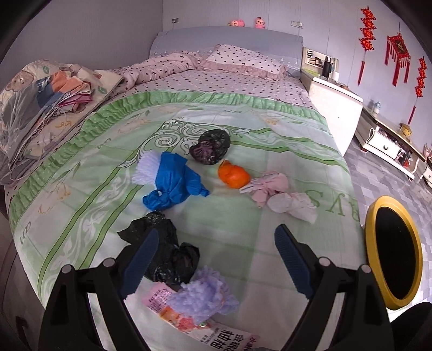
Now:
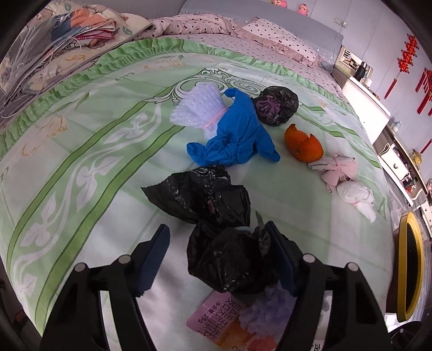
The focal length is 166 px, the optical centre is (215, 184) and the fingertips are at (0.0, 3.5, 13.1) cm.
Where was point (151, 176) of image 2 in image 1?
[124, 221]
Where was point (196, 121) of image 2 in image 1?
[148, 180]
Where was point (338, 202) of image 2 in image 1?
[267, 215]
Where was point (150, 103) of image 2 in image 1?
[122, 167]
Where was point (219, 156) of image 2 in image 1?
[157, 203]
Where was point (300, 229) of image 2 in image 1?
[223, 242]
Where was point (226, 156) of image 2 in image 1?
[161, 202]
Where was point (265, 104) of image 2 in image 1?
[199, 150]
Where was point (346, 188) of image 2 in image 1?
[272, 201]
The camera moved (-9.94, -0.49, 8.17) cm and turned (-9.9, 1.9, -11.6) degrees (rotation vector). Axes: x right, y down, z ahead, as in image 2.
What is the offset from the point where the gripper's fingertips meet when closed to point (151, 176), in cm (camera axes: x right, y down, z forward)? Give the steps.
In image 1: (124, 221)
Lens distortion: too large to triangulate
Estimated depth: about 15.8 cm
Right of the camera: about -6.5 cm
Down from the camera: about -0.8 cm
From the fingertips = (right, down, depth) - fingertips = (-6.5, -0.8, 15.8) - (0.0, 3.5, 13.1) = (-6.5, -4.3, 2.7) cm
Would closing now pinch that exact spot? no
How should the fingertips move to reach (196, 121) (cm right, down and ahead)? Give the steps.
In image 1: (148, 180)
Lens distortion: too large to triangulate
Estimated depth: about 18.2 cm
Right of the camera: about -2.3 cm
Down from the camera: about -7.2 cm
From the fingertips = (right, down, depth) - fingertips = (-2.3, -7.2, 18.2) - (0.0, 3.5, 13.1) = (-2.3, -10.7, 5.1) cm
Would closing now pinch that exact spot? no
